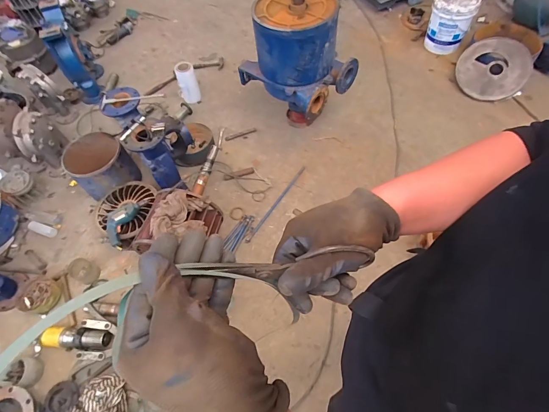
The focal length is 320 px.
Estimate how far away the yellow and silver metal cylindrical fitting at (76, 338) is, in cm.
141.1
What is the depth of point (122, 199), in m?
1.615
